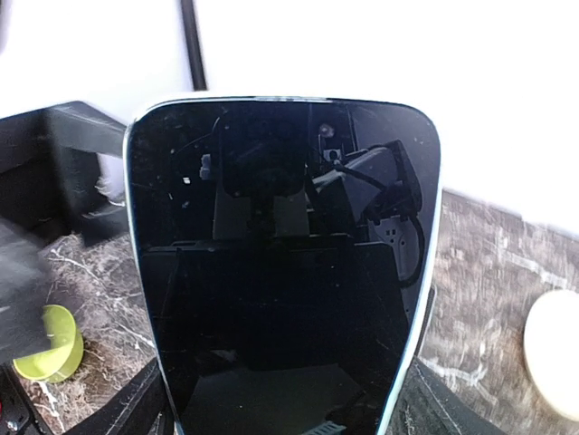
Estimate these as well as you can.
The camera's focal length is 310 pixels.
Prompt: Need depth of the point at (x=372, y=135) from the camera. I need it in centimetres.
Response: 5.9 centimetres.

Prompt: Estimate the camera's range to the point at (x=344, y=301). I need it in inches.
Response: 2.7 inches.

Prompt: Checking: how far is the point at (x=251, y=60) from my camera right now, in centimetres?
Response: 65.1 centimetres.

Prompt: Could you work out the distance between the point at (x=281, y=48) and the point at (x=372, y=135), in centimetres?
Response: 64.1 centimetres.

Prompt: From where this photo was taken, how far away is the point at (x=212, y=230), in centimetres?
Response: 6.3 centimetres.

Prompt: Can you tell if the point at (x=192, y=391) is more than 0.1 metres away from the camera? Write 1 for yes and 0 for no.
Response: 0

